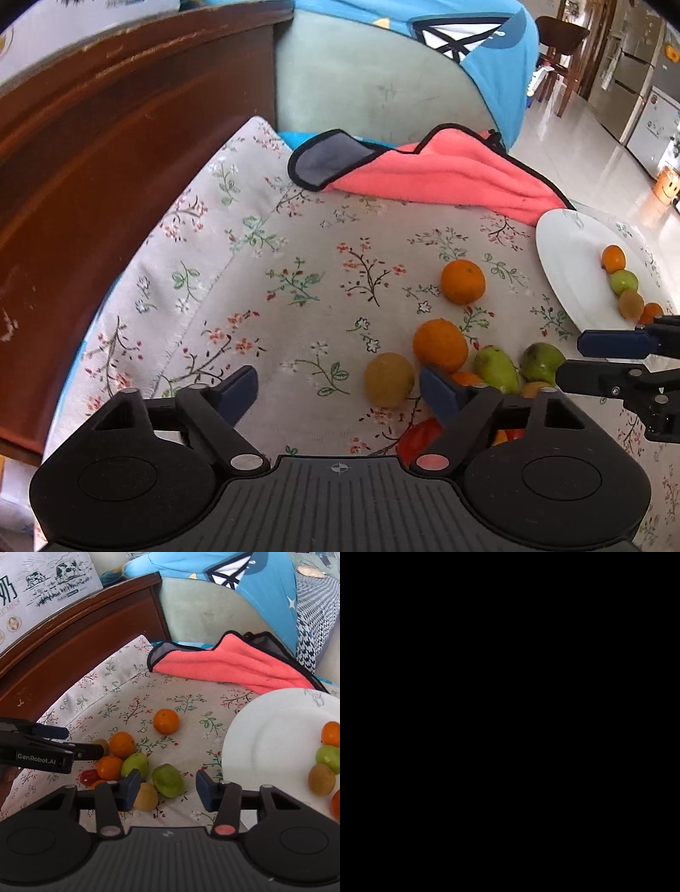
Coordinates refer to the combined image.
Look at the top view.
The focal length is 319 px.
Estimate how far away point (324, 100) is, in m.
0.352
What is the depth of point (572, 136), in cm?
146.9
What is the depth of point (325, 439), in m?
0.157
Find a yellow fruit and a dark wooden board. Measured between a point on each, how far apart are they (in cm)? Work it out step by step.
Yellow fruit: pixel (390, 379), depth ≈ 16.1 cm
Dark wooden board: pixel (107, 169), depth ≈ 14.3 cm
Gap across the image ≈ 20.5 cm
Depth gap = 16.1 - 14.3 = 1.8 cm
Total distance = √(gap across the image² + depth gap²) = √(20.5² + 1.8²) = 20.6 cm
